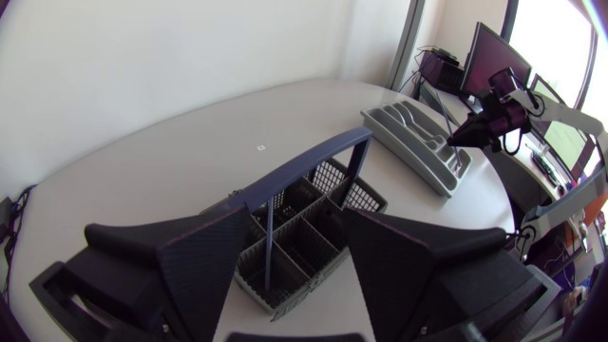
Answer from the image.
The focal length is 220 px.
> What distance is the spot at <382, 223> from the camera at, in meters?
0.066
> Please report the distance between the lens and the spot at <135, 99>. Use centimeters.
47.0
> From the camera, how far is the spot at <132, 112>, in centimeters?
48.4
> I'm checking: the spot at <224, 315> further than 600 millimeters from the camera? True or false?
false
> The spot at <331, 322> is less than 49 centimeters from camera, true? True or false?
true
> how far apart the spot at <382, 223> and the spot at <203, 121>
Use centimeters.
60.5
